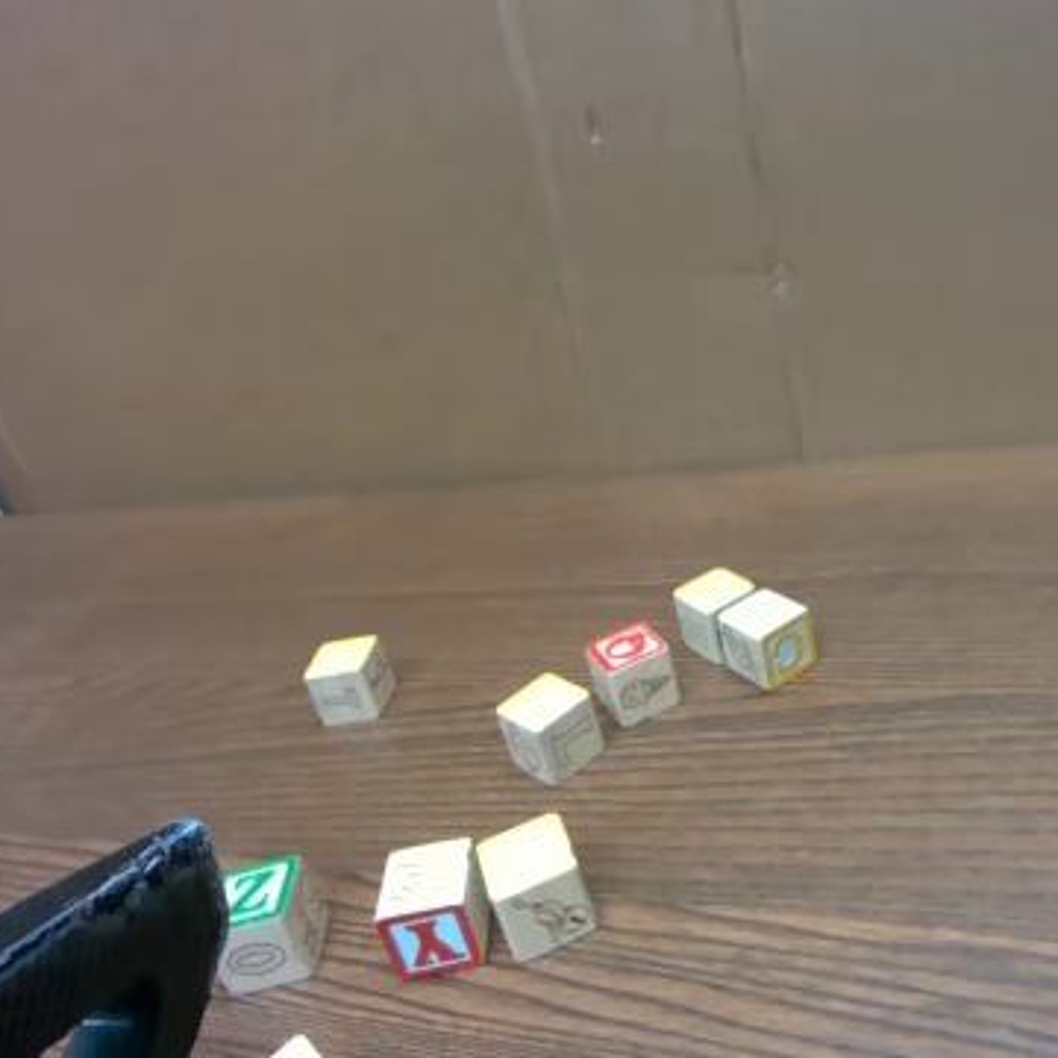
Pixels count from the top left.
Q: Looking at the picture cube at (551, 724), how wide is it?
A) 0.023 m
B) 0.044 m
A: B
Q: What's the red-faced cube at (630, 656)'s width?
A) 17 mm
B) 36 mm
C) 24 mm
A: B
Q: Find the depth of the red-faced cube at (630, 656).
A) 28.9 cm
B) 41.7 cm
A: B
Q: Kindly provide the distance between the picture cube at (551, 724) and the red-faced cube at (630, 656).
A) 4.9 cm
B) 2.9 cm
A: A
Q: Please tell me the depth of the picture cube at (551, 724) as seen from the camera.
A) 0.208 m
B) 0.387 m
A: B
